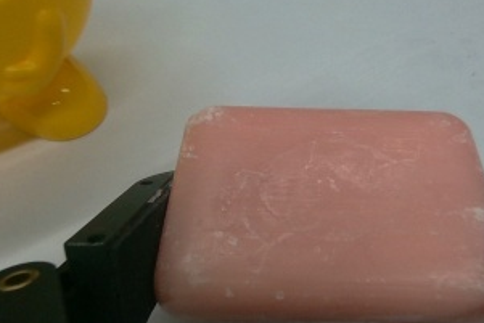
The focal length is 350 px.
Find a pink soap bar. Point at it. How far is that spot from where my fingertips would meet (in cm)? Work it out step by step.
Where the fingertips would meet: at (319, 193), depth: about 11.4 cm
Pink soap bar: at (333, 227), depth: about 7.2 cm
Ahead = object depth - fingertip depth = 7.2 - 11.4 = -4.2 cm
Right of the fingertips: about -0.1 cm
Down from the fingertips: about 0.4 cm
Distance = sqrt(ahead^2 + right^2 + down^2) = sqrt((-4.2)^2 + (-0.1)^2 + 0.4^2) = 4.2 cm
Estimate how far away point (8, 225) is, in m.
0.11
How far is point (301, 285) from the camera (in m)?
0.07
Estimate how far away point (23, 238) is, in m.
0.11
